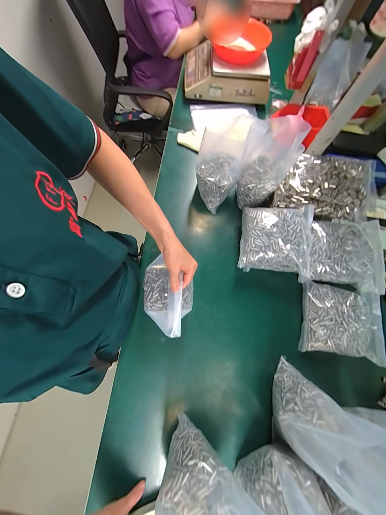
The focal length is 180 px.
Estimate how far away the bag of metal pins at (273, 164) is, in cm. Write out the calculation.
Opposite edges: (303, 107), (241, 210)
Physical size ≈ 32.3 cm
Size in pixels = √((303 - 241)² + (210 - 107)²) = 120 px
Depth = focal length · physical size / size in pixels = 180 · 32.3 / 120 = 48.4 cm
